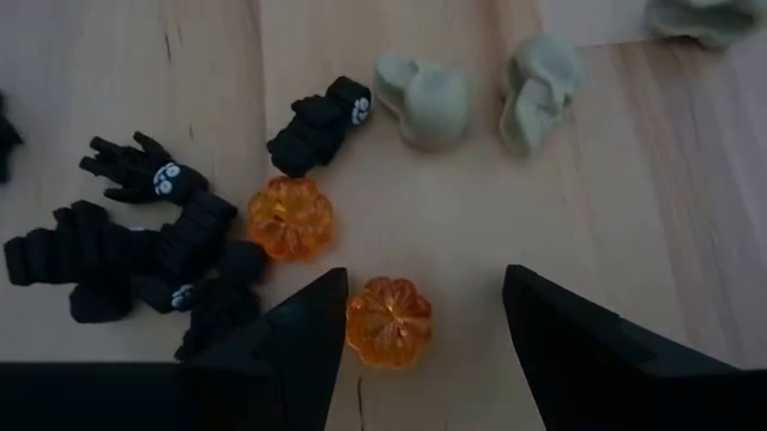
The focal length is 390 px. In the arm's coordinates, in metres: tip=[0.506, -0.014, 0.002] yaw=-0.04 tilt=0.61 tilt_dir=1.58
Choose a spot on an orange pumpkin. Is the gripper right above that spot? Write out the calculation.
Orange pumpkin: at (358, 322)
Spot straight below the gripper: (420, 284)
Gap right in the image ≈ -0.017 m
Gap up in the image ≈ -0.011 m
Image right, in the arm's axes = (cos(yaw), sin(yaw)) = (cos(-0.04), sin(-0.04)) = (0.999, -0.040)
Image up, in the arm's axes = (-sin(yaw), cos(yaw)) = (0.040, 0.999)
Move = gap right · image right + gap up · image up = -0.017 · (0.999, -0.040) + (-0.011) · (0.040, 0.999) = (-0.017, -0.010) m
New position = tip + move = (0.506, -0.014) + (-0.017, -0.010) = (0.489, -0.024) m
Distance to move = √((-0.017)² + (-0.010)²) = 0.01972 m
Lined up (within 0.02 m)? 0.01972 < 0.02, so yes
